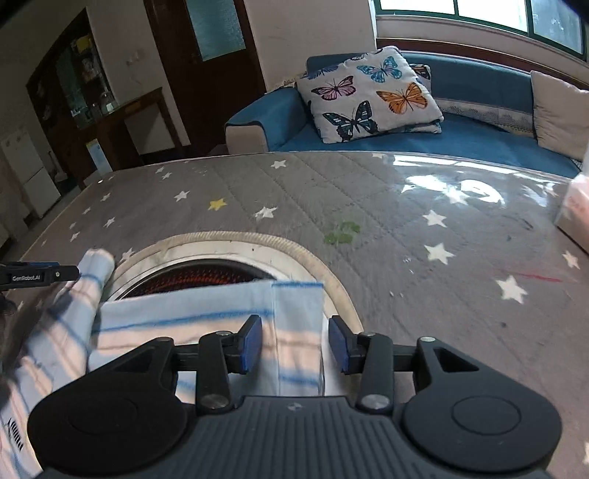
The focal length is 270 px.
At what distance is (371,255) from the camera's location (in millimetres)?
226

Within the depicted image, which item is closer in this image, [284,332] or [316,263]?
[284,332]

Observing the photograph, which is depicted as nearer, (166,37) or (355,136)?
(355,136)

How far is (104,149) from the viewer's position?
5.076 ft

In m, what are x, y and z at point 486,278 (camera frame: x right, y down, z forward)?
(0.156, 0.019, 0.183)

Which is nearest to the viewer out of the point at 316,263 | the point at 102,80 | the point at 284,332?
the point at 284,332

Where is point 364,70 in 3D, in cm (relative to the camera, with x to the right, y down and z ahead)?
(34.5, -91.3, 110.6)

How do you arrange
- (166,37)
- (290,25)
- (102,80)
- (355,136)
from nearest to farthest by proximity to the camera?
1. (355,136)
2. (290,25)
3. (166,37)
4. (102,80)

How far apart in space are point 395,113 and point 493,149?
50.0 cm

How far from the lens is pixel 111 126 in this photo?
1.53m

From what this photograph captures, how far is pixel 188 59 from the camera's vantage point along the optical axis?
71.10 inches

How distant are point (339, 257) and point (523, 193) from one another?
10.01 inches

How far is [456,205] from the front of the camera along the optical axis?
0.819ft

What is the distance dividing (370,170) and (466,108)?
143.9 cm

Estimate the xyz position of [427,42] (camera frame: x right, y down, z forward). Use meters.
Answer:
(0.910, -1.451, 1.291)

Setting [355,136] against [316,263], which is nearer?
[316,263]

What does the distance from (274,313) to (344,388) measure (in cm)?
7.2

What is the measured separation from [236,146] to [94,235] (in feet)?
2.87

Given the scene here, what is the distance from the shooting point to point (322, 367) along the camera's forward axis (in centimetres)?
16.4

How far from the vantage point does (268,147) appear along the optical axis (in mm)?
1096

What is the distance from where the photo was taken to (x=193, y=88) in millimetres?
1968

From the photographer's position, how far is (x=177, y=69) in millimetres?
1771
